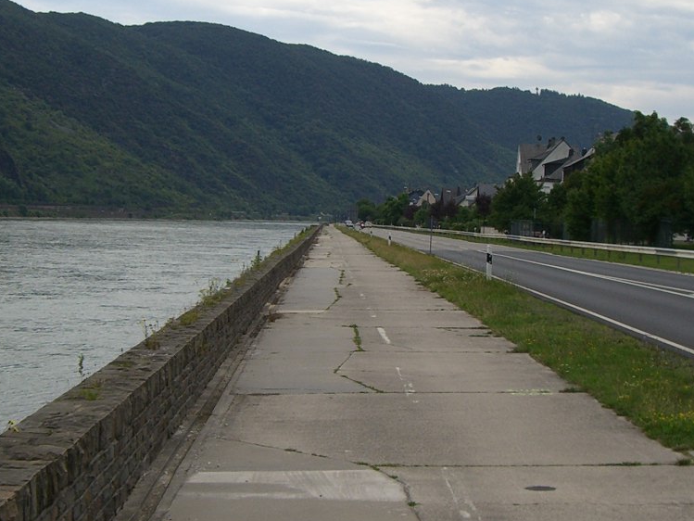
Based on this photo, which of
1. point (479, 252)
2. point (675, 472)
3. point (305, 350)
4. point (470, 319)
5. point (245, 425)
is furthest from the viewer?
point (479, 252)

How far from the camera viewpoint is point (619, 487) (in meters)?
8.29

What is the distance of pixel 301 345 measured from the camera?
58.5ft

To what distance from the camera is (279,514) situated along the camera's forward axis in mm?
7561

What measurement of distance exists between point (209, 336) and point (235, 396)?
3.16 ft

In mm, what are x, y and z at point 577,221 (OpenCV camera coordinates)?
(14960, -2560, 77254)

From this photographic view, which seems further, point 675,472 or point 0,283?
point 0,283

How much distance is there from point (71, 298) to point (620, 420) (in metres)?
27.0

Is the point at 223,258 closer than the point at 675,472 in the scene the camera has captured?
No

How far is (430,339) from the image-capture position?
18645mm

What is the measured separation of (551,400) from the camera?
12261mm

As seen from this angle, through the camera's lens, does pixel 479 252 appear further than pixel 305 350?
Yes

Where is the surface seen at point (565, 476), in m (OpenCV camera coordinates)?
(1.57, 1.55, 8.64)

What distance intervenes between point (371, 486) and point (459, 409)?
348 cm

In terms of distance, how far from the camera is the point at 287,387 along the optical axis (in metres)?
13.3

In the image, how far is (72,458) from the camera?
619 cm

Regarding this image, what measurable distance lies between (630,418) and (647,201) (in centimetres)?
5445

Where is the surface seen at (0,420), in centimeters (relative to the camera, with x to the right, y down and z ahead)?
(-438, 201, 1526)

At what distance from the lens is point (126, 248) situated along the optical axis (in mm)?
71542

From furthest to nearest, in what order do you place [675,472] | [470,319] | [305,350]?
1. [470,319]
2. [305,350]
3. [675,472]

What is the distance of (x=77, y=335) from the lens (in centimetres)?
2550

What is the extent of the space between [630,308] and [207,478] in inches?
684

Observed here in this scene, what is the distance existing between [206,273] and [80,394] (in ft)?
135
